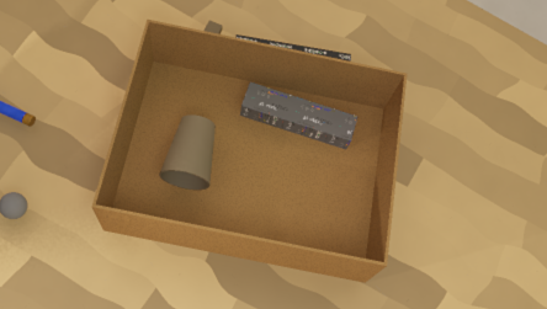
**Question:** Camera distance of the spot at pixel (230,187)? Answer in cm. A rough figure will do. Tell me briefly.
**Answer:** Close to 101 cm.

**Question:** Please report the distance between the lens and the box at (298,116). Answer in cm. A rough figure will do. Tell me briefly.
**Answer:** It's roughly 102 cm from the lens.

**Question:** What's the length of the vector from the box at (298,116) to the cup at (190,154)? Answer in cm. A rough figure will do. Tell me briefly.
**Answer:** Close to 19 cm.

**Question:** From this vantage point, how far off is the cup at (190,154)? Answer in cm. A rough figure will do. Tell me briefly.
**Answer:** It's 94 cm away.

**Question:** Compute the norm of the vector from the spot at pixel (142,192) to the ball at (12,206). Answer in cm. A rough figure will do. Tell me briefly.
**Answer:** Somewhere around 19 cm.

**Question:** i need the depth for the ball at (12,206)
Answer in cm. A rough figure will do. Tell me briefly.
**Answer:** About 92 cm.

